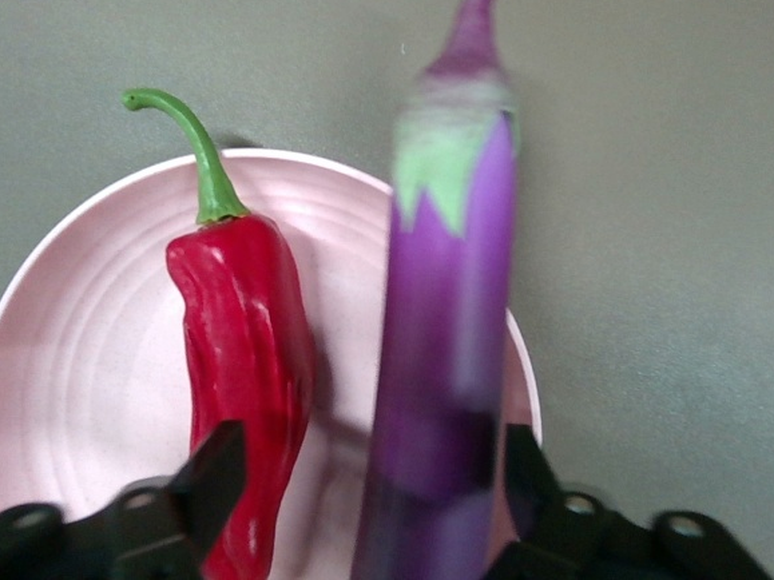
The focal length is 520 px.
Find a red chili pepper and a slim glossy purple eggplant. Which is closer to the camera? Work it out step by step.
Red chili pepper: pixel (233, 269), depth ~ 15.9 cm
Slim glossy purple eggplant: pixel (428, 485), depth ~ 13.8 cm
Comparison: 13.8 < 15.9
Answer: slim glossy purple eggplant
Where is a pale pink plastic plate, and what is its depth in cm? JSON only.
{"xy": [84, 389], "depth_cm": 19.7}
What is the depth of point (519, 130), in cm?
19.8
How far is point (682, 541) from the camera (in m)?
0.096
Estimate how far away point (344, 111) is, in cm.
20.0
